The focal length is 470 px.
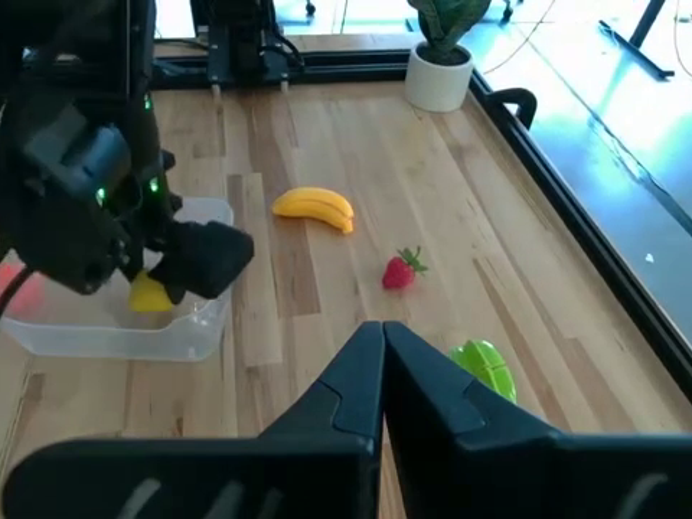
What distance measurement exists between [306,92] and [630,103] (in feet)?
8.448

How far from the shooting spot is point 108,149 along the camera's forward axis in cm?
24.7

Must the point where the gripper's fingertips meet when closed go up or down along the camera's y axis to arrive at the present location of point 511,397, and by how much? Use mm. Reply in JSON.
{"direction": "down", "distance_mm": 97}

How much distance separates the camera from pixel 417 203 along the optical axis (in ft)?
1.929

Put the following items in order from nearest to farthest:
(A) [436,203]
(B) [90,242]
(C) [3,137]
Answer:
(C) [3,137]
(B) [90,242]
(A) [436,203]

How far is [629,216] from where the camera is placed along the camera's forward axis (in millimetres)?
1996

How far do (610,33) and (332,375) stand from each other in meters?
3.845

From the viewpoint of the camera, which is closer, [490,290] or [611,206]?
[490,290]

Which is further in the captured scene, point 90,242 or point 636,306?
point 636,306

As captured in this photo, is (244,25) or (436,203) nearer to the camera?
(436,203)

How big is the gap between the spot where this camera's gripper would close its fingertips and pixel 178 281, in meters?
0.270

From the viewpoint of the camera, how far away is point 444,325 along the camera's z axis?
473mm

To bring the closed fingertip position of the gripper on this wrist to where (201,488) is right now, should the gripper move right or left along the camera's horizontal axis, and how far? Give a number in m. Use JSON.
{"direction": "left", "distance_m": 0.020}

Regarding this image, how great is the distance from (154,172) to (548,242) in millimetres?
451

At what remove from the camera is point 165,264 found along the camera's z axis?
0.341m

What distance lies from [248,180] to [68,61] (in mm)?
344

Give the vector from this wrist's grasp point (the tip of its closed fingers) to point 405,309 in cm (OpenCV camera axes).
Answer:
(5.2, 3.2, 37.1)

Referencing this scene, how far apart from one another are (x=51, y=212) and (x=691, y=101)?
3.351m

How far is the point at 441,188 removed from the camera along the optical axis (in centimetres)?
61.3

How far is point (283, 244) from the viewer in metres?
0.524

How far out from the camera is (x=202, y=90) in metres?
0.719

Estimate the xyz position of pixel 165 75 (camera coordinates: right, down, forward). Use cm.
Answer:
(-27.4, -27.7, 70.1)

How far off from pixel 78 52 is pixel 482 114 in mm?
621

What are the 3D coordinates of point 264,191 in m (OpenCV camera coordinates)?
(-0.101, -0.085, 0.580)

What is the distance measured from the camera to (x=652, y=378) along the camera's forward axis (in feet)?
1.477

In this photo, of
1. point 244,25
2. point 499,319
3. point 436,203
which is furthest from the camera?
point 244,25

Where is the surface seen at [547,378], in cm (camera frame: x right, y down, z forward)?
(18.9, 11.2, 44.2)
